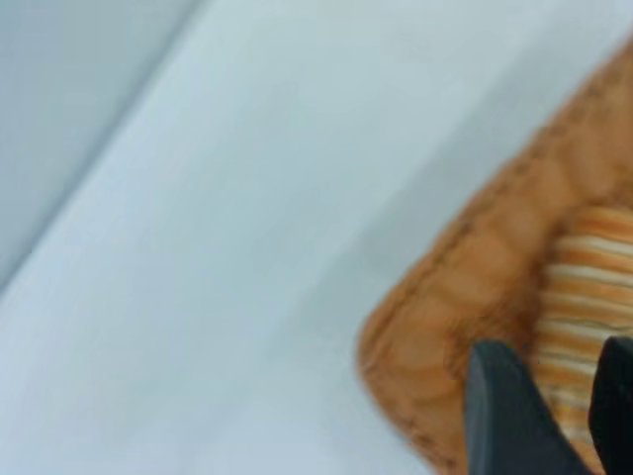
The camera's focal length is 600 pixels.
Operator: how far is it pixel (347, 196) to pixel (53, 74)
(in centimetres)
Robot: Close to 23.2 centimetres.
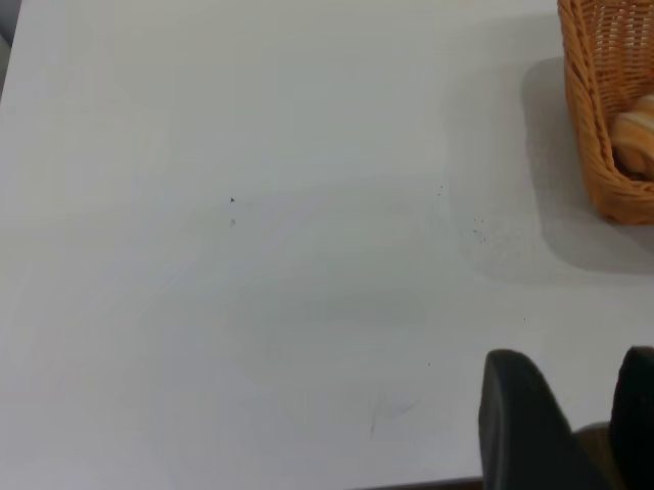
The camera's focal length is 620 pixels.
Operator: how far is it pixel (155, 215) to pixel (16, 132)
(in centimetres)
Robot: Close to 16.2 centimetres.
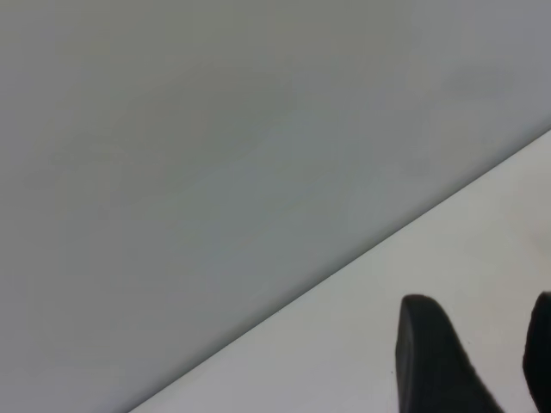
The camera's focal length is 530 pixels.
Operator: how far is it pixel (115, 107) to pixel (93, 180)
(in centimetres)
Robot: Close to 6.1 centimetres.
